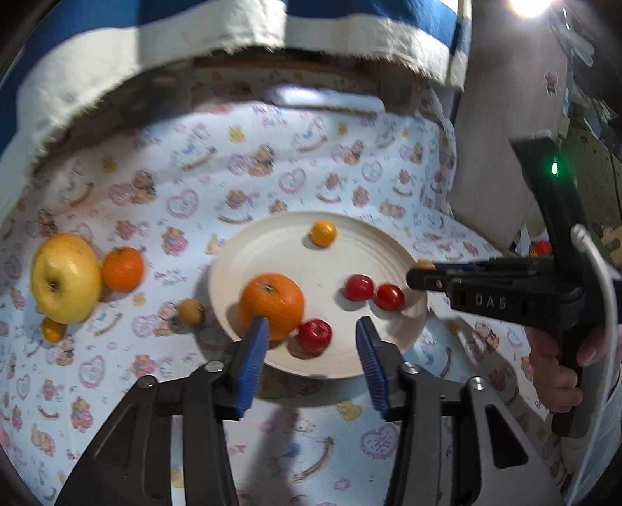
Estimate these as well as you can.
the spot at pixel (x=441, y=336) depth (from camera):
19.1 cm.
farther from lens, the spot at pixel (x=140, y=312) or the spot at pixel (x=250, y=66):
The spot at pixel (x=250, y=66).
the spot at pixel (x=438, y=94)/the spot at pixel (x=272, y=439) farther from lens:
The spot at pixel (x=438, y=94).
